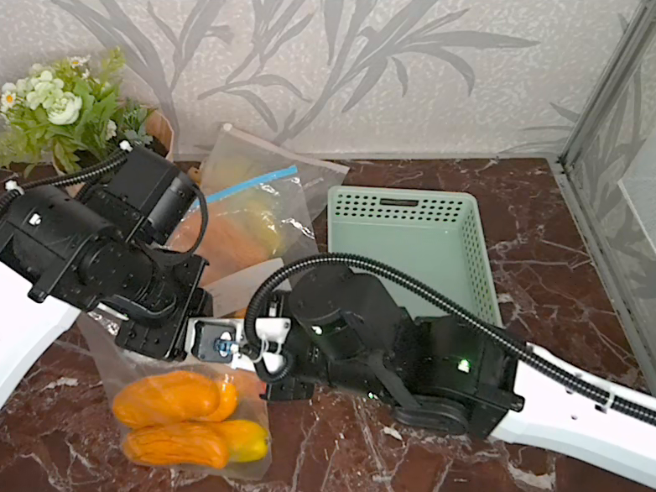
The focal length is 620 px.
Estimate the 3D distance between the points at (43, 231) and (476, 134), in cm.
102.4
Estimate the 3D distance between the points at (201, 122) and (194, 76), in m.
0.106
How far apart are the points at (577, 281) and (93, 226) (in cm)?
92.2
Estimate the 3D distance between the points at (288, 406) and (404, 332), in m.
0.470
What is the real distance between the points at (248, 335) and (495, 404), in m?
0.191
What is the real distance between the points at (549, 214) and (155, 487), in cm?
83.8
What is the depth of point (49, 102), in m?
0.879
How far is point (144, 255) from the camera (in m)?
0.532
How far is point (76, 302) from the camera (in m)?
0.441
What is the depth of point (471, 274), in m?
1.032
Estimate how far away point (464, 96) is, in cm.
116.7
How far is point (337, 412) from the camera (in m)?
0.906
